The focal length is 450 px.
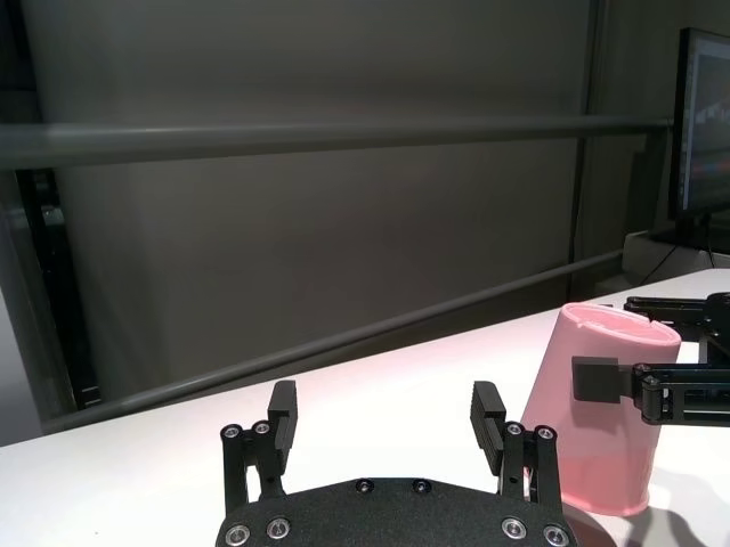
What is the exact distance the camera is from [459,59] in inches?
39.86

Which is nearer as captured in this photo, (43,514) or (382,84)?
(43,514)

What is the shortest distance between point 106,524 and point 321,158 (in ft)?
2.376

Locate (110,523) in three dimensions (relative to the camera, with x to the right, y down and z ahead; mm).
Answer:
(-154, 154, 271)

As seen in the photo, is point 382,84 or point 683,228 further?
point 683,228

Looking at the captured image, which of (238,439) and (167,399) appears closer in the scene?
(238,439)

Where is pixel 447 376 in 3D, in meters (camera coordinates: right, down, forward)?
(0.082, 0.099, 0.426)

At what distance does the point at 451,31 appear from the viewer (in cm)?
98.2

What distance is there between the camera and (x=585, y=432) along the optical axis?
8.00 inches

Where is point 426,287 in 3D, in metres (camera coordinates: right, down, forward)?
(0.162, 0.037, 1.116)

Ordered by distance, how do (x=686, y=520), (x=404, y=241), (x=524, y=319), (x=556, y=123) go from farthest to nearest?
(x=404, y=241)
(x=556, y=123)
(x=524, y=319)
(x=686, y=520)

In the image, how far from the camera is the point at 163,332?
80.2 cm

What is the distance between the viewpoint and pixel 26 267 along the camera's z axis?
1.814 ft

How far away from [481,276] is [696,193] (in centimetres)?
50.4

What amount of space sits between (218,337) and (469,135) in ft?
1.960

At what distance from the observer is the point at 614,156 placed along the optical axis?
4.613 ft

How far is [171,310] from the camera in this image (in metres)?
0.800

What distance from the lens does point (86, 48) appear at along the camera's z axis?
2.160 feet

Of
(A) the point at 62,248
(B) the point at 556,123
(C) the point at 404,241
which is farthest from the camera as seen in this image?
(C) the point at 404,241

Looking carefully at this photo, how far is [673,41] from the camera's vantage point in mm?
1439

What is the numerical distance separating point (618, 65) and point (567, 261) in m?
0.601

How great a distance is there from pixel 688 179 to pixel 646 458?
2.959 ft

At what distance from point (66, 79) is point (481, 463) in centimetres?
76.1
